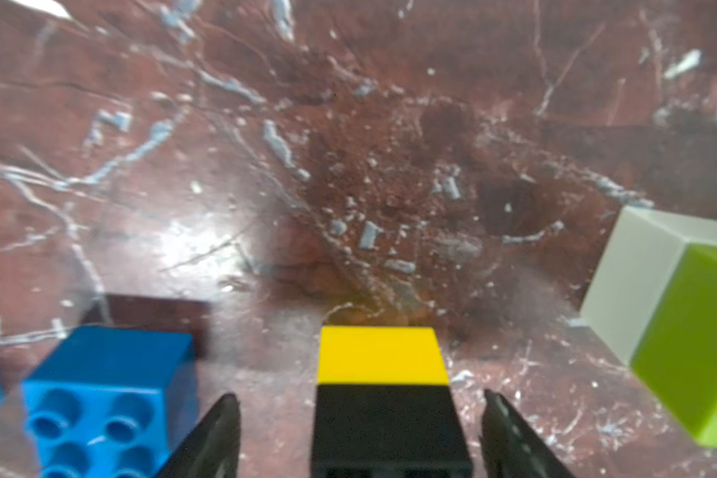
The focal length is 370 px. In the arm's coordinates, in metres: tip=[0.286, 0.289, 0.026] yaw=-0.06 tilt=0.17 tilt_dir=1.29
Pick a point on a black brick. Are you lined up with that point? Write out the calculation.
Black brick: pixel (388, 425)
Going straight down, the gripper lands at: (361, 368)
Offset right in the picture ≈ 0.004 m
Offset up in the picture ≈ 0.014 m, after correcting for the viewing angle (in raw pixels, the point is below the landing spot)
Picture right, in the arm's axes = (cos(yaw), sin(yaw)) = (cos(-0.06), sin(-0.06)) = (0.998, -0.060)
Picture up, in the arm's axes = (-sin(yaw), cos(yaw)) = (0.060, 0.998)
Move = offset right × picture right + offset up × picture up = 0.004 × (0.998, -0.060) + 0.014 × (0.060, 0.998) = (0.005, 0.014) m
New position = tip + move = (0.286, 0.289) + (0.005, 0.014) = (0.291, 0.303) m
Distance to move = √(0.005² + 0.014²) = 0.015 m
Lined up (within 0.02 m)? 0.015 < 0.02, so yes
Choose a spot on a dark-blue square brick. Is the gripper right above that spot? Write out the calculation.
Dark-blue square brick: pixel (105, 406)
Going straight down, the gripper lands at: (361, 368)
Offset right in the picture ≈ -0.061 m
Offset up in the picture ≈ 0.006 m, after correcting for the viewing angle (in raw pixels, the point is below the landing spot)
Picture right, in the arm's axes = (cos(yaw), sin(yaw)) = (cos(-0.06), sin(-0.06)) = (0.998, -0.060)
Picture up, in the arm's axes = (-sin(yaw), cos(yaw)) = (0.060, 0.998)
Move = offset right × picture right + offset up × picture up = -0.061 × (0.998, -0.060) + 0.006 × (0.060, 0.998) = (-0.061, 0.010) m
New position = tip + move = (0.286, 0.289) + (-0.061, 0.010) = (0.225, 0.299) m
Distance to move = √((-0.061)² + 0.010²) = 0.062 m
Lined up (within 0.02 m)? 0.062 ≥ 0.02, so no
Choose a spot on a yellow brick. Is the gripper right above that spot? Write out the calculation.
Yellow brick: pixel (380, 354)
Going straight down, the gripper lands at: (361, 368)
Offset right in the picture ≈ 0.004 m
Offset up in the picture ≈ 0.017 m
Picture right, in the arm's axes = (cos(yaw), sin(yaw)) = (cos(-0.06), sin(-0.06)) = (0.998, -0.060)
Picture up, in the arm's axes = (-sin(yaw), cos(yaw)) = (0.060, 0.998)
Move = offset right × picture right + offset up × picture up = 0.004 × (0.998, -0.060) + 0.017 × (0.060, 0.998) = (0.005, 0.017) m
New position = tip + move = (0.286, 0.289) + (0.005, 0.017) = (0.291, 0.306) m
Distance to move = √(0.005² + 0.017²) = 0.018 m
Lined up (within 0.02 m)? 0.018 < 0.02, so yes
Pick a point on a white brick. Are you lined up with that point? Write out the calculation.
White brick: pixel (638, 266)
Going straight down, the gripper lands at: (361, 368)
Offset right in the picture ≈ 0.066 m
Offset up in the picture ≈ 0.037 m
Picture right, in the arm's axes = (cos(yaw), sin(yaw)) = (cos(-0.06), sin(-0.06)) = (0.998, -0.060)
Picture up, in the arm's axes = (-sin(yaw), cos(yaw)) = (0.060, 0.998)
Move = offset right × picture right + offset up × picture up = 0.066 × (0.998, -0.060) + 0.037 × (0.060, 0.998) = (0.068, 0.033) m
New position = tip + move = (0.286, 0.289) + (0.068, 0.033) = (0.354, 0.322) m
Distance to move = √(0.068² + 0.033²) = 0.076 m
Lined up (within 0.02 m)? 0.076 ≥ 0.02, so no
